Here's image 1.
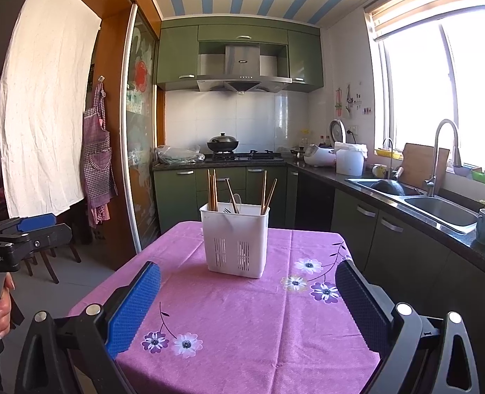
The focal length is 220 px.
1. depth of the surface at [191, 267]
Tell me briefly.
Around 1.7 ft.
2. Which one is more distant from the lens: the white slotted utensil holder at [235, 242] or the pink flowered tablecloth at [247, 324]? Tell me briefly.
I think the white slotted utensil holder.
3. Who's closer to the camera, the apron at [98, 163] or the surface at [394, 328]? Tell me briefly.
Going with the surface at [394, 328].
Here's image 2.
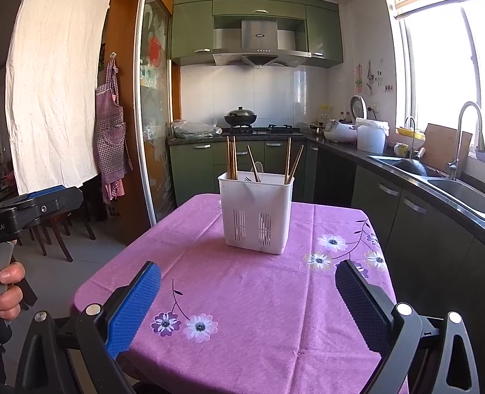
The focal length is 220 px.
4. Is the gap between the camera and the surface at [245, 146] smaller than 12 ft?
Yep.
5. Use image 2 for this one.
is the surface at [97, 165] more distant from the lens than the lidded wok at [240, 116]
Nope.
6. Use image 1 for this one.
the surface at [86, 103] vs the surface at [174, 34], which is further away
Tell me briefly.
I'd go with the surface at [174, 34].
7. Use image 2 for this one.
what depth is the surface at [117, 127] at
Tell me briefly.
Estimated at 4.0 ft.
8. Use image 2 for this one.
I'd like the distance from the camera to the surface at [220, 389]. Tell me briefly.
About 0.6 ft from the camera.
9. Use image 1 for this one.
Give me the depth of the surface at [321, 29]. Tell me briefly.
It's roughly 5.9 ft from the lens.
